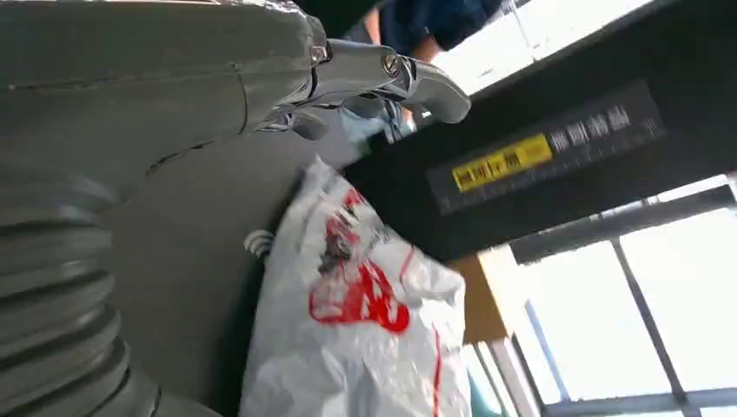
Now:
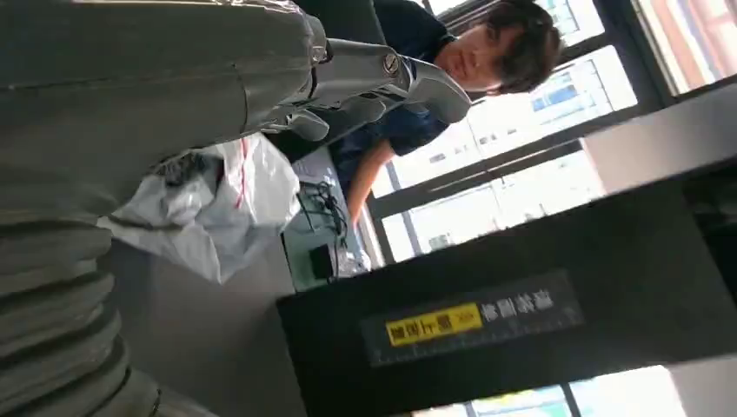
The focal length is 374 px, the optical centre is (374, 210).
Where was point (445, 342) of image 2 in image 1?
[514, 179]
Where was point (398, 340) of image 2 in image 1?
[466, 185]
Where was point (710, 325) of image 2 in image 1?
out of view
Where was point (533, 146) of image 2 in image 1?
[594, 34]
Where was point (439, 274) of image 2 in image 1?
[503, 111]
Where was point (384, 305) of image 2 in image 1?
[449, 153]
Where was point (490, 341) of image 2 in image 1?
[562, 170]
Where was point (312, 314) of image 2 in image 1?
[378, 176]
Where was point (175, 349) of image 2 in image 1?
[262, 192]
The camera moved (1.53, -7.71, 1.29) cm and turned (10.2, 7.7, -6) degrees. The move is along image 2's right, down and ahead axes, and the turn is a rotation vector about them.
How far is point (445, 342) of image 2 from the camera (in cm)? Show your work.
In image 1: (514, 179)
Lens distortion: small
Without the rotation = (514, 179) rotated by (-10.2, -7.7, 6) degrees = (458, 257)
Shift in y = 257 - 342 = -85 px
Pixels from centre = 257 - 210 = 47 px
Depth = (focal length * move down - pixels from centre * move ahead) / shift = (374 * (-7.71) - 47 * 1.29) / (-85) = (-2883.54 - 60.63) / (-85) = -2944.17 / (-85) = 34.6 cm
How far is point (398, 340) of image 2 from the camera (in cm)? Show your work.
In image 1: (466, 185)
Lens distortion: small
Without the rotation = (466, 185) rotated by (-10.2, -7.7, 6) degrees = (413, 259)
Shift in y = 259 - 340 = -81 px
Pixels from centre = 259 - 210 = 49 px
Depth = (focal length * move down - pixels from centre * move ahead) / shift = (374 * (-7.71) - 49 * 1.29) / (-81) = (-2883.54 - 63.21) / (-81) = -2946.75 / (-81) = 36.4 cm
